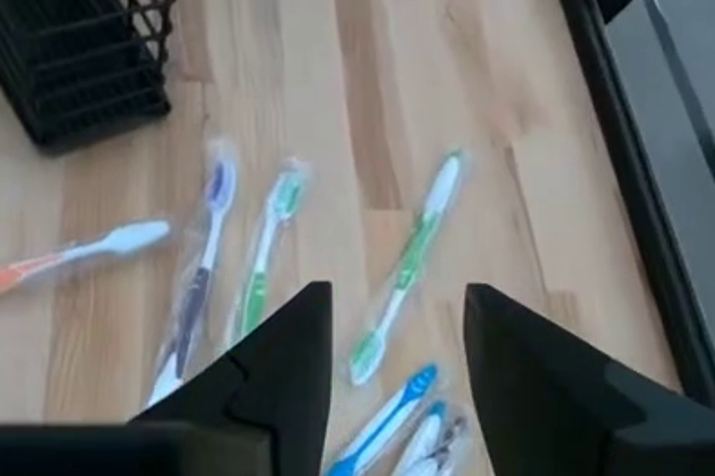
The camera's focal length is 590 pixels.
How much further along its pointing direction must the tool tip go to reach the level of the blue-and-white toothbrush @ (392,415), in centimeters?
Close to 16.9 cm.
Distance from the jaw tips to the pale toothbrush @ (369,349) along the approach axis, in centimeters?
Roughly 19.0 cm.
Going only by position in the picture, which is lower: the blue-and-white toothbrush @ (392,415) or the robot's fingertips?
The blue-and-white toothbrush @ (392,415) is lower in the picture.
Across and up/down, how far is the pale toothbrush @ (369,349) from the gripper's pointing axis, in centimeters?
It's 0.4 cm to the right and 14.0 cm down in the gripper's frame.
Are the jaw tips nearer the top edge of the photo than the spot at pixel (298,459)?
Yes.
